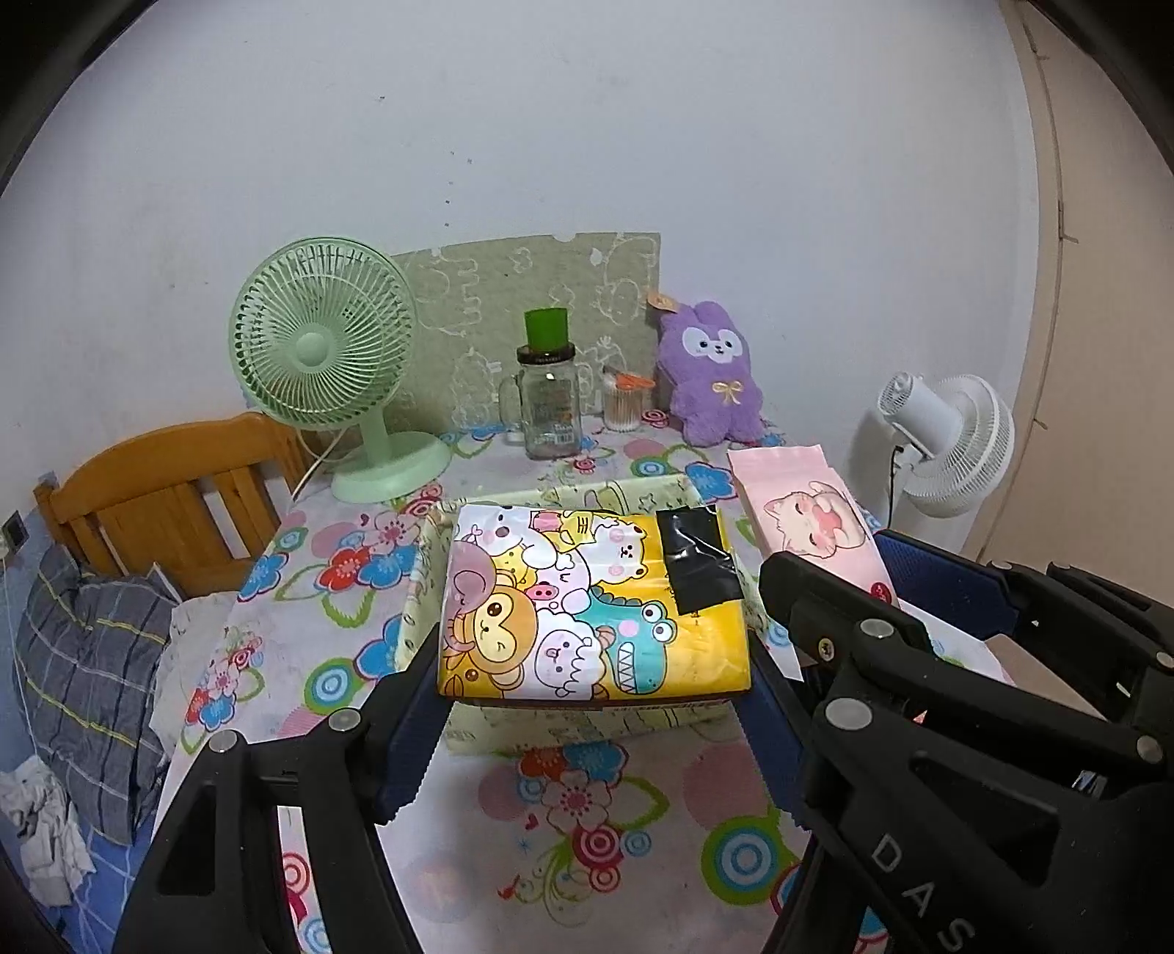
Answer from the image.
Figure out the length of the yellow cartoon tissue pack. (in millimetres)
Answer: 72 mm
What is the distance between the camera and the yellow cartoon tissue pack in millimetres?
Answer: 104 mm
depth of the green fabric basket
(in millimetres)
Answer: 236 mm
